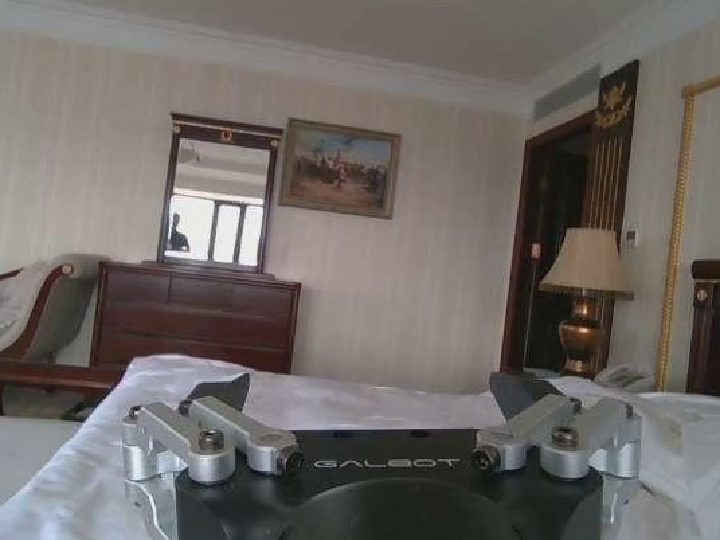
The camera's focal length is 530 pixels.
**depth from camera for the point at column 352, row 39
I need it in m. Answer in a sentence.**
In this image, the depth of the point at column 352, row 39 is roughly 3.45 m.

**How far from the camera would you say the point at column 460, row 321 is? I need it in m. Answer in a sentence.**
The estimated depth of the point at column 460, row 321 from the camera is 3.88 m.

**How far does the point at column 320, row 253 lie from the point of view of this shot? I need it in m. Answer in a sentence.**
The depth of the point at column 320, row 253 is 3.69 m.

